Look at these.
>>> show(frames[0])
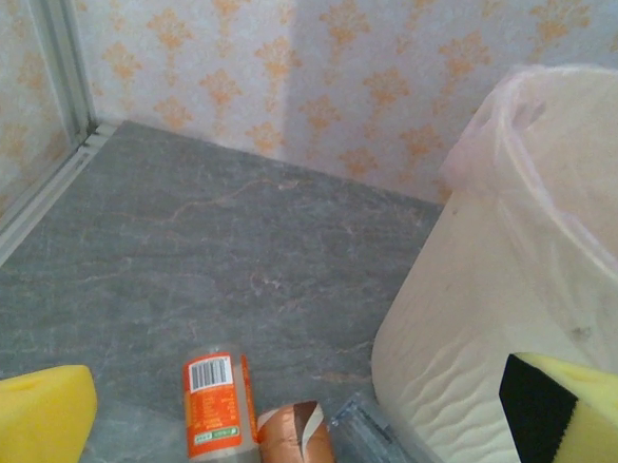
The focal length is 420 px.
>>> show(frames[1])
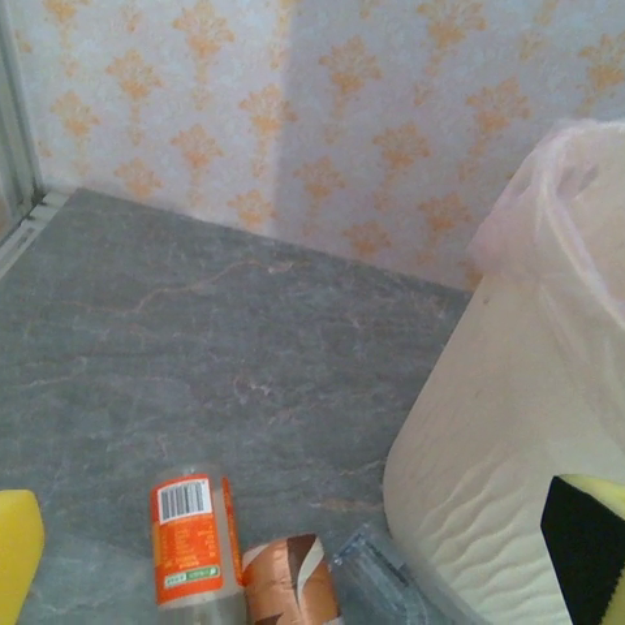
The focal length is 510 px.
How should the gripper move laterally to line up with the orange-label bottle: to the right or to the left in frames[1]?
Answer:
Left
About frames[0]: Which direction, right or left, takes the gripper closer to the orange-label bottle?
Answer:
Left
